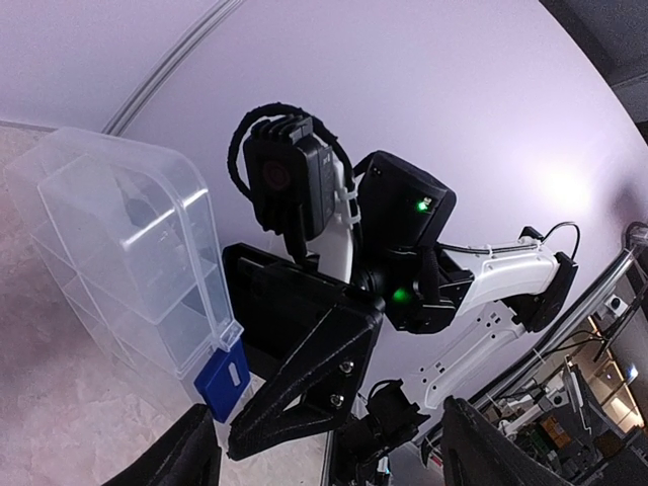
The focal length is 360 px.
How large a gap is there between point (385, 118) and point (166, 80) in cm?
48.0

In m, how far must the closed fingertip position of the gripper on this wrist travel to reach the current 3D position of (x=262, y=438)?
0.04

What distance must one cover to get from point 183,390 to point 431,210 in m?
0.19

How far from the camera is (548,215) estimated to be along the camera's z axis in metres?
0.65

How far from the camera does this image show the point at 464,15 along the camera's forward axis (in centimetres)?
60.6

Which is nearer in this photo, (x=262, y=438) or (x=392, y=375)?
(x=262, y=438)

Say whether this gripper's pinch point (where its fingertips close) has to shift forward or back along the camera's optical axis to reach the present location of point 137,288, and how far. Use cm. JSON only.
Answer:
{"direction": "back", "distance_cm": 3.7}

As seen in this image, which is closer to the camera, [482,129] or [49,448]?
[49,448]

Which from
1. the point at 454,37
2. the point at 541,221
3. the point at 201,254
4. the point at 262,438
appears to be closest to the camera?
the point at 201,254

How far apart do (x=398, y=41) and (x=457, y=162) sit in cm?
27.3

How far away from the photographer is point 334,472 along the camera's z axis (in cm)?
44.6

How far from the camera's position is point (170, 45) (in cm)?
62.5

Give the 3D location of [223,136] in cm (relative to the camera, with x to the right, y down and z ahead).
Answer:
(-20.8, -21.9, 68.9)

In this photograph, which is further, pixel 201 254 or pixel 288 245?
pixel 288 245

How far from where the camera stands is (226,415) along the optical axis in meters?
0.10

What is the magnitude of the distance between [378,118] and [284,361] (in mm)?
609

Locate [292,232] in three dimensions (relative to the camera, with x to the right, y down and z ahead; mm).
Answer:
(-15, -5, 165)

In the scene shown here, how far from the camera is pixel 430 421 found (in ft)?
2.45

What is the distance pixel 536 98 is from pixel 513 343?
0.53m

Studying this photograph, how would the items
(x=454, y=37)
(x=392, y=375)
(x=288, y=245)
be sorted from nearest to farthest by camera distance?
(x=288, y=245) < (x=454, y=37) < (x=392, y=375)

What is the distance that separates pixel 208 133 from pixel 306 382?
668mm

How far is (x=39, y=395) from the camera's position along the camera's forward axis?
0.698 ft

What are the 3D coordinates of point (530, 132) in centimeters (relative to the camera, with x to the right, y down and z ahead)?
(42.2, -23.0, 63.1)

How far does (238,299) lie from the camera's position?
0.639ft

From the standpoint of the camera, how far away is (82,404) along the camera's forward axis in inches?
9.63

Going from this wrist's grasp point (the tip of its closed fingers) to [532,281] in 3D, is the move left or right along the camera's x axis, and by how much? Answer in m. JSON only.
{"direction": "right", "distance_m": 0.241}

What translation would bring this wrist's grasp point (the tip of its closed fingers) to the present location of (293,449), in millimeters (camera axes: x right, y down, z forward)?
(-45, 230, 339)
